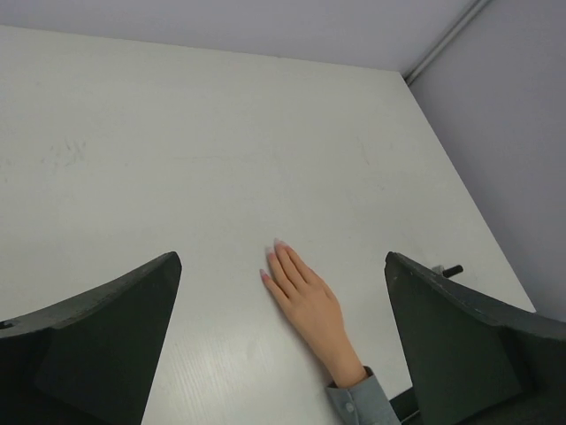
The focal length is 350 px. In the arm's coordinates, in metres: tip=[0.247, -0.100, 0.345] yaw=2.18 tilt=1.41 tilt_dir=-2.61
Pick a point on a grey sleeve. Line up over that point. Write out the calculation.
Grey sleeve: at (363, 405)
Spot straight below the gripper: (165, 355)
Error right in the image ≈ 0.242 m
Error up in the image ≈ -0.053 m
Image right, in the arm's axes = (cos(yaw), sin(yaw)) = (cos(2.18), sin(2.18)) = (-0.572, 0.820)
Image up, in the arm's axes = (-sin(yaw), cos(yaw)) = (-0.820, -0.572)
Move = error right × image right + error up × image up = 0.242 × (-0.572, 0.820) + (-0.053) × (-0.820, -0.572) = (-0.095, 0.229) m
New position = tip + move = (0.247, -0.100) + (-0.095, 0.229) = (0.152, 0.129) m
Length of the move = √((-0.095)² + 0.229²) = 0.248 m
Lined up before the move (within 0.02 m)? 0.248 ≥ 0.02, so no
